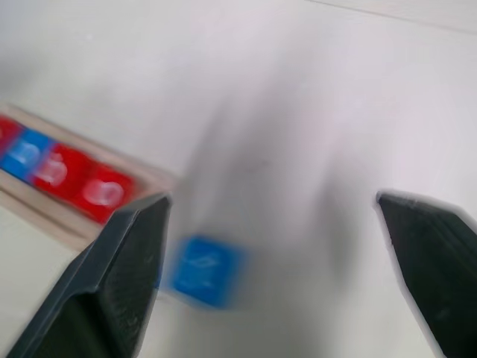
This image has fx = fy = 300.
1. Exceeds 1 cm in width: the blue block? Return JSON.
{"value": true}
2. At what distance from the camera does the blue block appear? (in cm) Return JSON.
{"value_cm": 14.1}
